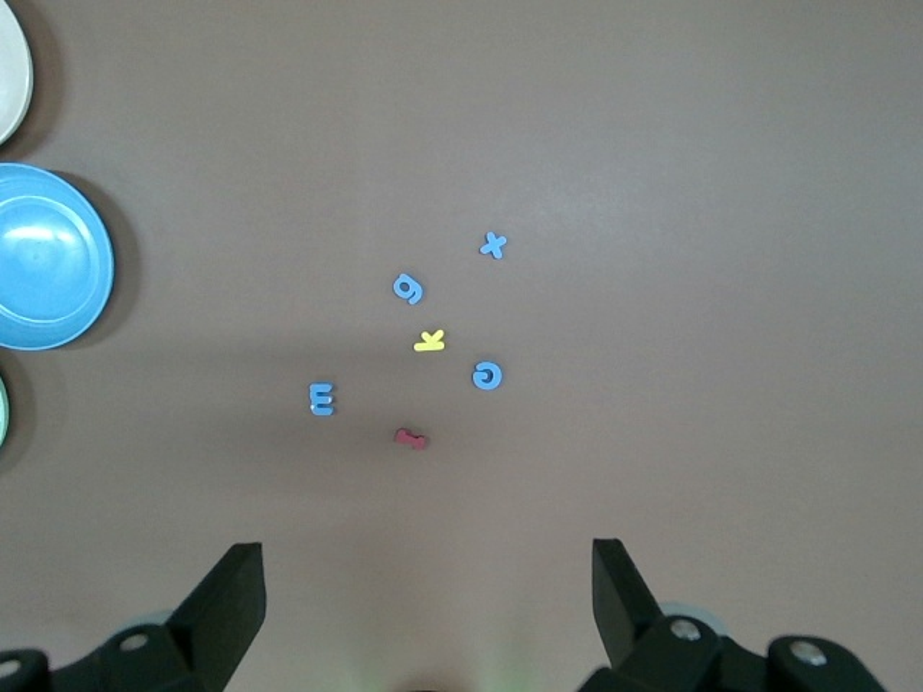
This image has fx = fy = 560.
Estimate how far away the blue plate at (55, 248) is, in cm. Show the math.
Real span ≈ 18.2 cm
Edges: (56, 176), (56, 346)
Span in the image = 346 - 176 = 170 px
Distance = focal length * real span / span in the image = 560 * 18.2 / 170 = 60.0 cm
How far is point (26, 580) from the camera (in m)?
0.676
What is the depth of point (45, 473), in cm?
65.5
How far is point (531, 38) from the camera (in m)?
0.577
